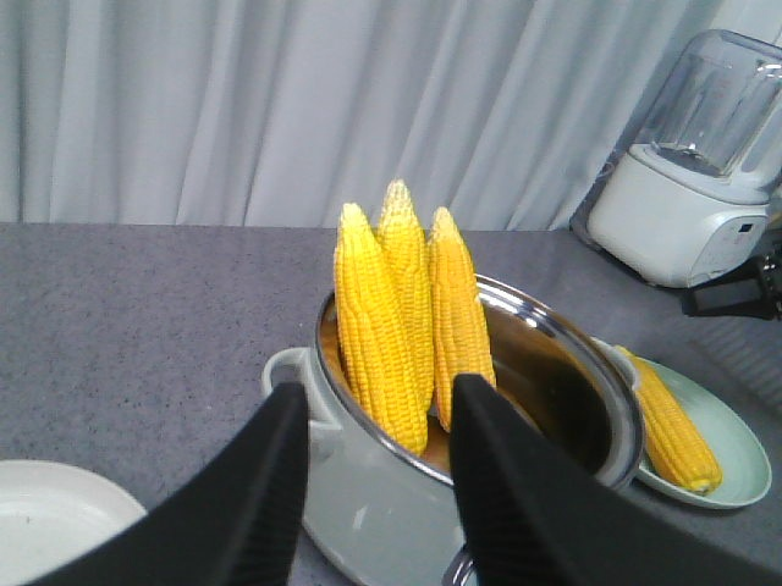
### A person stands in front of the camera, facing it. Which of their hands, left or right, is nearer to the white plate at (61, 509)? Answer in JSON.
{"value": "right"}

### Seen from the wrist camera, should the robot steer its gripper right or left to retreat from the corn cob? Answer in JSON.
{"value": "left"}

### Mirror this picture across its vertical midline: is the white plate at (61, 509) now right or left of centre? Answer in JSON.
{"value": "right"}

